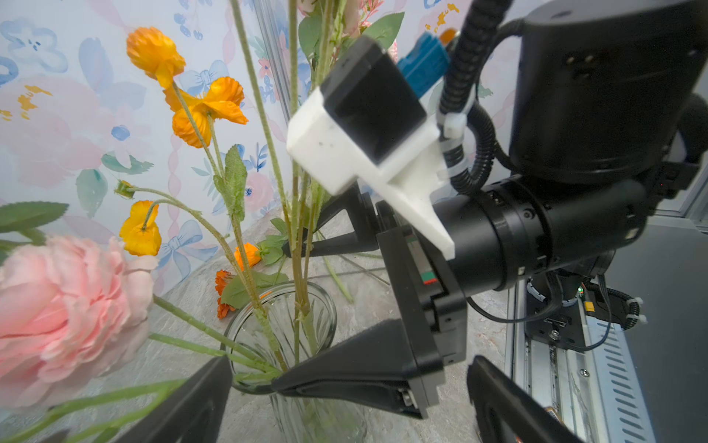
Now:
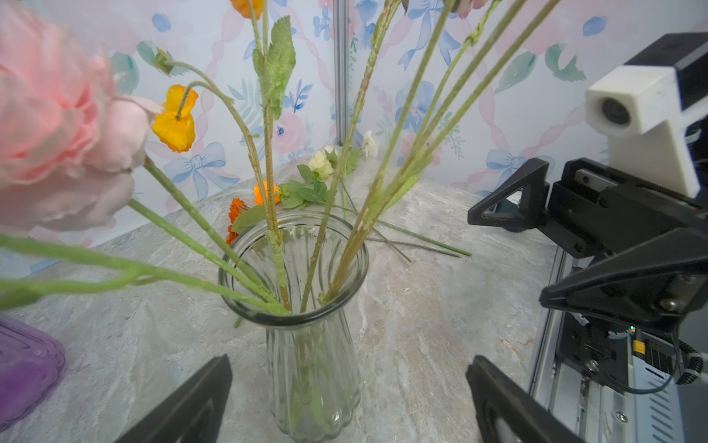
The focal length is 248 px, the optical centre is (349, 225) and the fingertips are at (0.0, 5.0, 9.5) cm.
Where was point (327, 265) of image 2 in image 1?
[309, 319]
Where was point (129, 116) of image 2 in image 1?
[140, 282]
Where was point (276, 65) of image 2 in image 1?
[233, 181]
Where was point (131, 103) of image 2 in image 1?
[139, 271]
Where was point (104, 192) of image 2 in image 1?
[131, 339]
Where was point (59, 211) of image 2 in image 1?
[107, 365]
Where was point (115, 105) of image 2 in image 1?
[129, 278]
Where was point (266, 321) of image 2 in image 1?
[267, 391]
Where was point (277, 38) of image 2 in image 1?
[229, 163]
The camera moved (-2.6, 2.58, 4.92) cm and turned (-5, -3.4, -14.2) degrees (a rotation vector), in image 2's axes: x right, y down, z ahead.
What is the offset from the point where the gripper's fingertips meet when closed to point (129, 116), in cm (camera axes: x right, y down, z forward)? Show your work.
Same point in image 1: (140, 282)
Lens distortion: small, but non-square pixels can throw off triangulation
Depth by eye ≈ 8.9 cm
Right of the camera ≈ -7.8 cm
Down from the camera ≈ -3.6 cm
Offset = (right, down, depth) - fingertips = (-7.8, -3.6, 8.9) - (0.0, 5.0, 9.5) = (-7.8, -8.6, -0.6) cm
Between the fingers? no
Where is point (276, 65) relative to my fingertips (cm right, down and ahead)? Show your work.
Same point in image 1: (233, 181)
Lens distortion: small, but non-square pixels can throw off triangulation
Depth by eye ≈ 17.7 cm
Right of the camera ≈ -5.2 cm
Down from the camera ≈ -10.7 cm
Offset = (right, down, depth) - fingertips = (-5.2, -10.7, 17.7) - (0.0, 5.0, 9.5) = (-5.2, -15.7, 8.2) cm
Between the fingers? no
